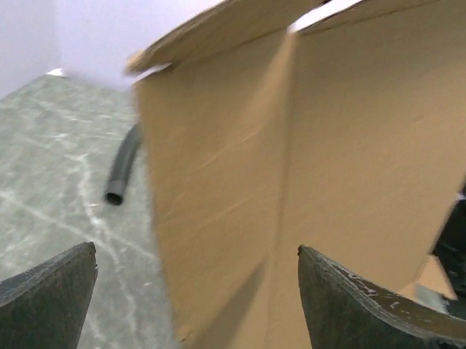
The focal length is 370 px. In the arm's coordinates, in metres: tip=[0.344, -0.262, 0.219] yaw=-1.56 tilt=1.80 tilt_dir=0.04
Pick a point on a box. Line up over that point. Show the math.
Box: pixel (313, 124)
Going straight down, the gripper lands at: (195, 250)
Offset right in the image ≈ 0.039 m
Offset up in the image ≈ 0.030 m
Image right, in the arm's axes = (cos(yaw), sin(yaw)) = (cos(-1.56), sin(-1.56)) = (0.011, -1.000)
Image up, in the arm's axes = (-sin(yaw), cos(yaw)) = (1.000, 0.011)
Move = offset right × image right + offset up × image up = 0.039 × (0.011, -1.000) + 0.030 × (1.000, 0.011) = (0.030, -0.039) m
Goal = tip + move = (0.344, -0.262) + (0.030, -0.039) = (0.374, -0.301) m
Length of the move = √(0.030² + (-0.039)²) = 0.049 m
Lined up to begin with (within 0.02 m)? 0.049 ≥ 0.02, so no
